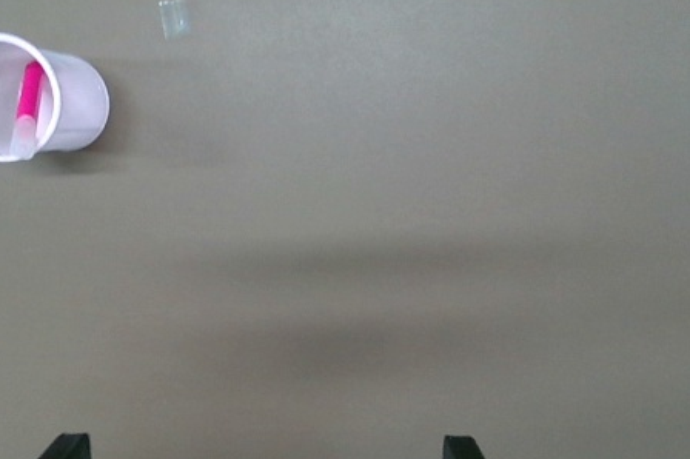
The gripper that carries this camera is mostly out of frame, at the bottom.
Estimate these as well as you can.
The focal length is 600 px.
Tell me the along-axis distance from the gripper's tips to the magenta-pink marker at (26, 117). Answer in centimetres. No need to be exact. Use a full sentence. Only counting the approach direction, the magenta-pink marker at (26, 117) is forward of the fingertip plane by 28 cm.
Estimate the left/right move needed to align the gripper with the magenta-pink marker at (26, 117). Answer in centimetres. No need to be exact. Use a full sentence. The lateral shift required before the jaws line up with the magenta-pink marker at (26, 117) is 20 cm to the left.
In the wrist cam view, is the magenta-pink marker at (26, 117) up or down from where the gripper points, and by how much in centimetres? No need to be exact. Use a full sentence. In the wrist view, the vertical jog that puts the tool tip in line with the magenta-pink marker at (26, 117) is 12 cm up.
